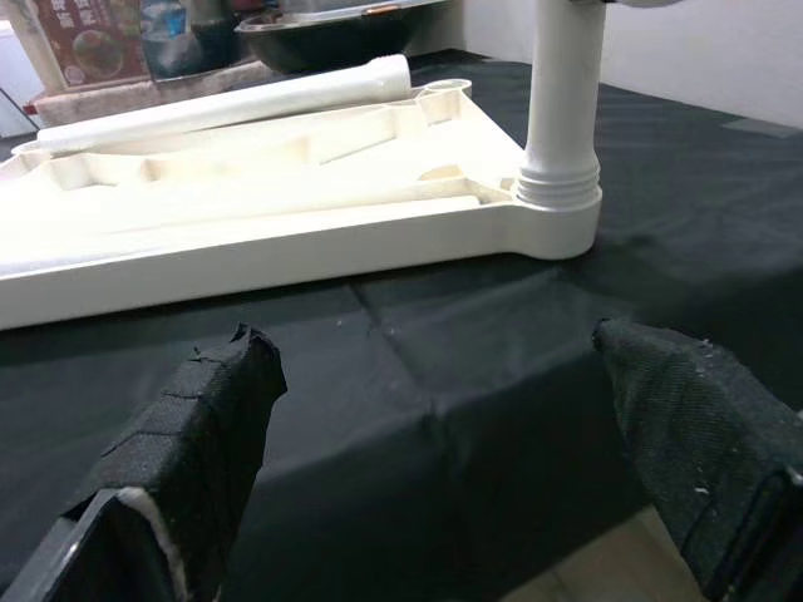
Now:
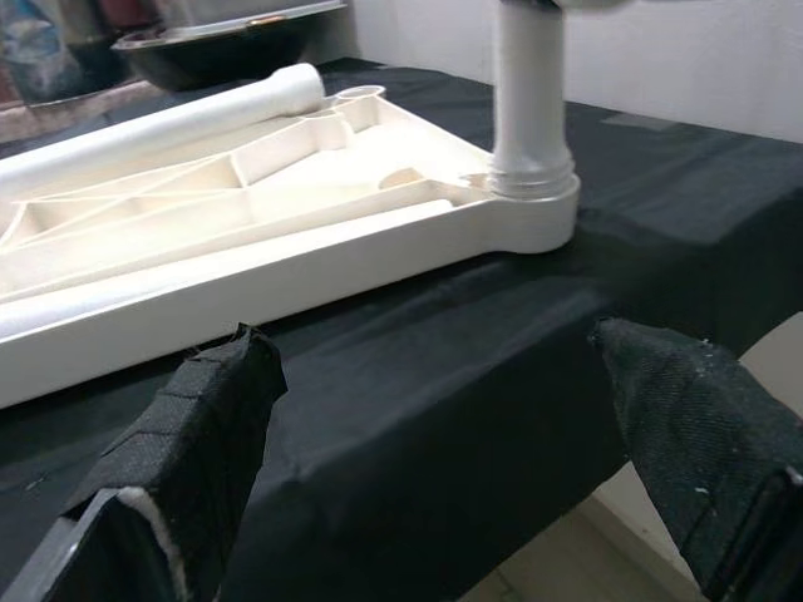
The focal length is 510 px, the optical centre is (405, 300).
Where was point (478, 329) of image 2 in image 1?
[602, 309]
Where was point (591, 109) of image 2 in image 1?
[710, 112]
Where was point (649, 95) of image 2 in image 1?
[778, 101]
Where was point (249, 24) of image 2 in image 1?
[364, 12]
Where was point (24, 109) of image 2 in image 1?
[150, 84]
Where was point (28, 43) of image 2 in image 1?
[161, 23]
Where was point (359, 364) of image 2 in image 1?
[488, 329]
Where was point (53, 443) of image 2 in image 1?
hidden
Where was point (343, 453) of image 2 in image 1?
[478, 403]
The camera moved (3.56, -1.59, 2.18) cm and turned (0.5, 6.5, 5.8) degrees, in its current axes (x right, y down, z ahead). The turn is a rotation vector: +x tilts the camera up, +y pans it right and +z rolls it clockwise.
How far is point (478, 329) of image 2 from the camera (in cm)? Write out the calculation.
Match in image 1: (602, 309)
Lens distortion: small
Corrected for the turn = (602, 309) rotated by (-0.5, -6.5, -5.8) degrees = (538, 297)
Disparity in x = 538 − 478 = 60 px
Pixels from centre = 538 − 405 = 133 px
Depth = (focal length × move right − pixels from centre × move ahead) ÷ disparity = (510 × 3.56 − 133 × 2.18) ÷ 60 = (1815.6 − 289.94) ÷ 60 = 1525.66 ÷ 60 = 25.4 cm
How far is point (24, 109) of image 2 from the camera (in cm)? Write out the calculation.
Match in image 1: (150, 84)
Lens distortion: small
Corrected for the turn = (150, 84) rotated by (-0.5, -6.5, -5.8) degrees = (52, 106)
Disparity in x = 52 − 24 = 28 px
Pixels from centre = 52 − 405 = -353 px
Depth = (focal length × move right − pixels from centre × move ahead) ÷ disparity = (510 × 3.56 − (-353) × 2.18) ÷ 28 = (1815.6 − (-769.54)) ÷ 28 = 2585.14 ÷ 28 = 92.3 cm
